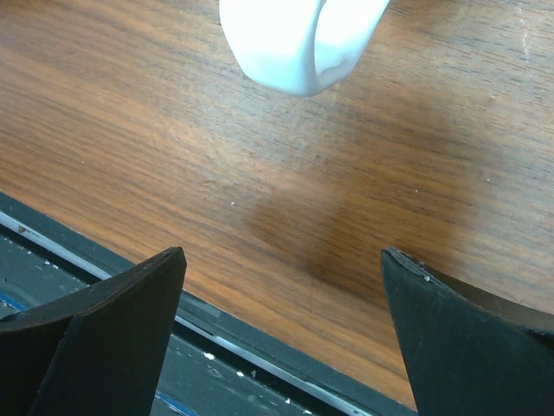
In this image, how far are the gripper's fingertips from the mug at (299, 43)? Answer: 10.8 centimetres, roughly.
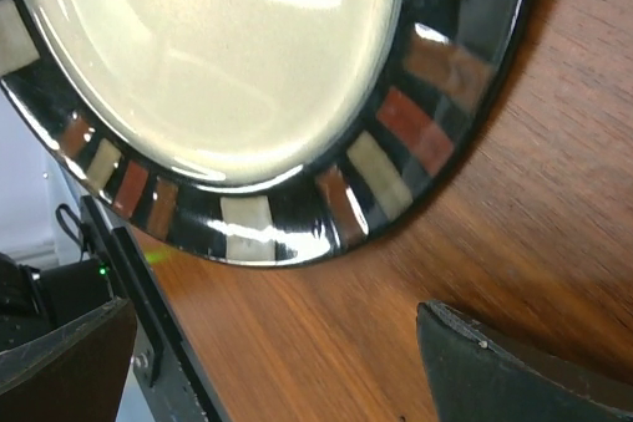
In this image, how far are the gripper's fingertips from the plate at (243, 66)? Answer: 9.0 centimetres, roughly.
